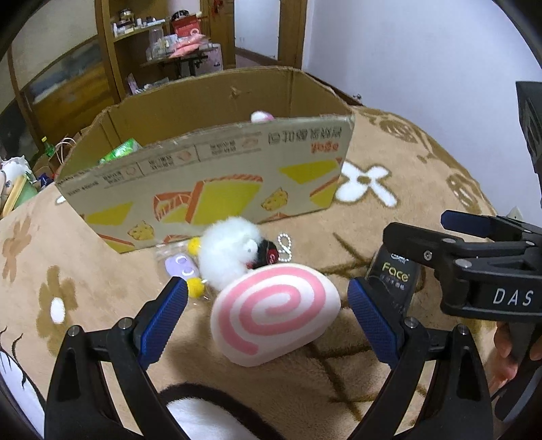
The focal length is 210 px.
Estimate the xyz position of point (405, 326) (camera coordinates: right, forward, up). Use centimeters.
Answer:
(5.4, 6.1, -4.1)

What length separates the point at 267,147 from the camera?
0.133 meters

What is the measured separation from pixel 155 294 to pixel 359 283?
165 mm

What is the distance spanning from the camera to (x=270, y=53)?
149.0 centimetres

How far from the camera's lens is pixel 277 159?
144 mm

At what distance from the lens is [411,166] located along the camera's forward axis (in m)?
0.260

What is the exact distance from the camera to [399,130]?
0.331m

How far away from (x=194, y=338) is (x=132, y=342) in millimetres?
96

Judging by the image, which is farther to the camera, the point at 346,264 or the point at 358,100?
the point at 358,100

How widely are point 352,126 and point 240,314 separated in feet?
0.484

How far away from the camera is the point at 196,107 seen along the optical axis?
0.217 meters

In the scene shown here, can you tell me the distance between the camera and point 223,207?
0.561ft

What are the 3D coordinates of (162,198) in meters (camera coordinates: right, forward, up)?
(-0.079, 0.142, 0.017)

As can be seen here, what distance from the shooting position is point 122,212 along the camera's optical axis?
0.455 feet

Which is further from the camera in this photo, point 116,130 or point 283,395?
point 116,130

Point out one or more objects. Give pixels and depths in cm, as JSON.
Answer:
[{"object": "blanket", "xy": [390, 162], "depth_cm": 26.0}, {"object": "pink swirl cushion", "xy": [274, 313], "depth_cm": 10.6}]

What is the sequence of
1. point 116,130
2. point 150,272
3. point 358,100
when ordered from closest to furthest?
point 150,272
point 116,130
point 358,100

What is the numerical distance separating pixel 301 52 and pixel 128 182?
6.892ft
